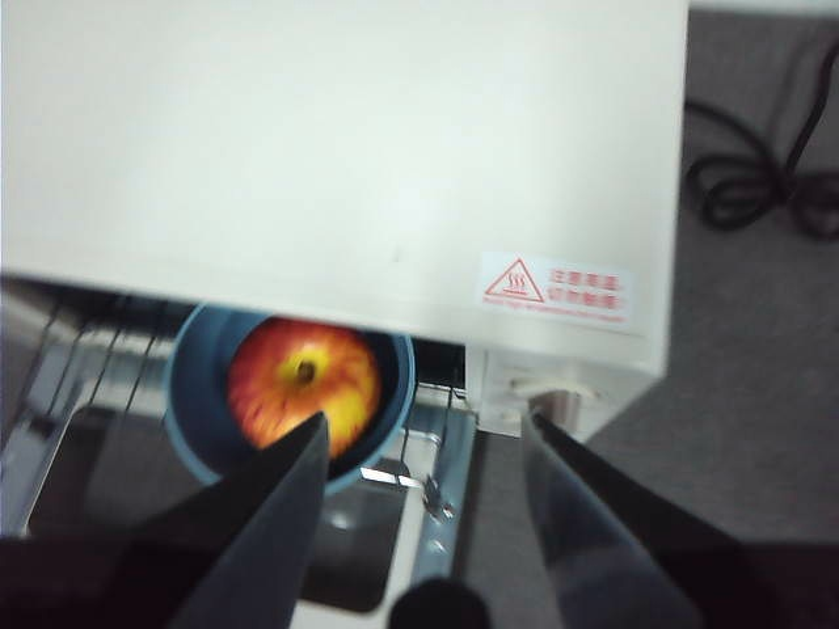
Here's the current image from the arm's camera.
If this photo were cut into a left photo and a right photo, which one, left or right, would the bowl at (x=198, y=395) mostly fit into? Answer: left
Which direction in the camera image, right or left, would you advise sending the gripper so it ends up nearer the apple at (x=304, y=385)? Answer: left
